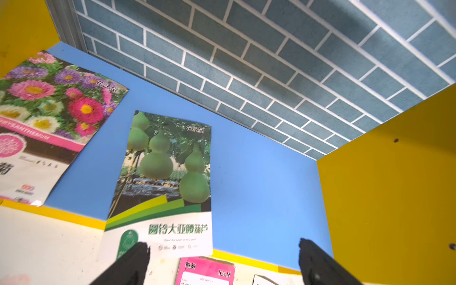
Q: How far is it from the fingertips to the gourd seed bag at (167, 172)? Tell me briefly.
A: Close to 0.135 m.
Q: Would the gripper have to move left or right to meet the flower bag at (49, 98)? Tell me briefly.
A: From what I can see, left.
Q: how much further forward from the fingertips to the flower bag at (49, 98)
Tell me briefly.
A: 0.139 m from the fingertips.
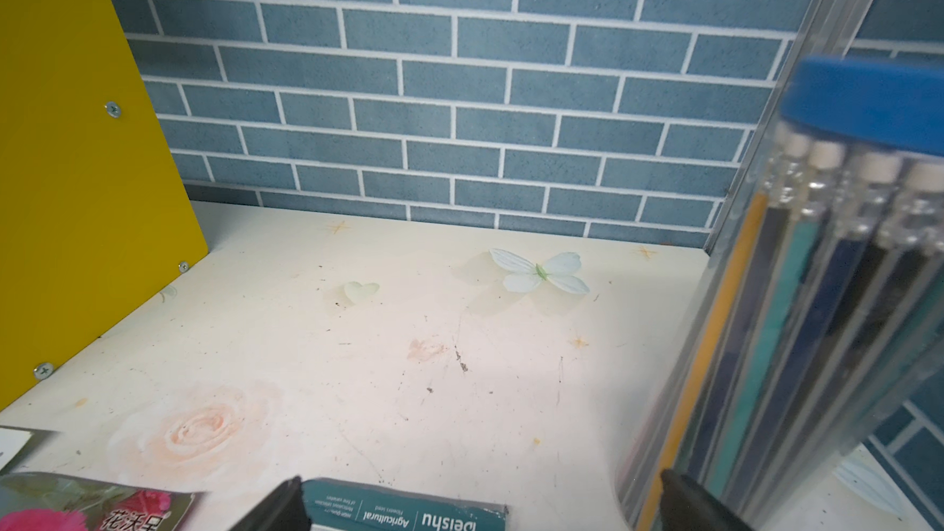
Q: How far is it from the fingertips to the blue cap at (888, 108)? Tell me briefly.
A: Close to 0.129 m.
